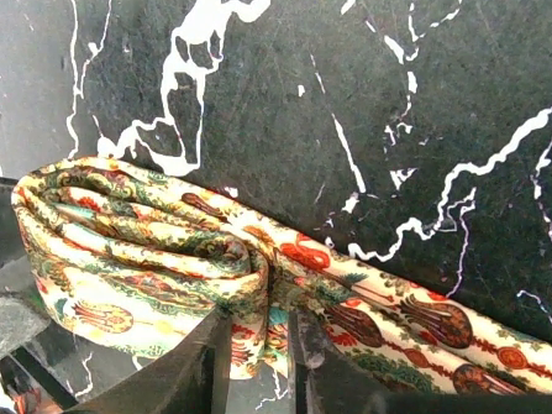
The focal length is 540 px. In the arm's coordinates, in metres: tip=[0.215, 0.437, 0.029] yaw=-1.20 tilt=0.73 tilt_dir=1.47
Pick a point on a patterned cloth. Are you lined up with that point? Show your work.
Patterned cloth: at (151, 251)
Spot straight below the gripper: (256, 319)
Error right in the picture ≈ -0.022 m
Error up in the picture ≈ 0.021 m
Picture right, in the arm's axes = (cos(yaw), sin(yaw)) = (cos(-1.20), sin(-1.20)) = (0.362, -0.932)
Picture up, in the arm's axes = (-sin(yaw), cos(yaw)) = (0.932, 0.362)
Move = error right · picture right + error up · picture up = -0.022 · (0.362, -0.932) + 0.021 · (0.932, 0.362) = (0.012, 0.028) m
New position = tip + move = (0.215, 0.437) + (0.012, 0.028) = (0.227, 0.465) m
Length of the move = √(0.012² + 0.028²) = 0.030 m
Lined up (within 0.02 m)? 0.030 ≥ 0.02, so no
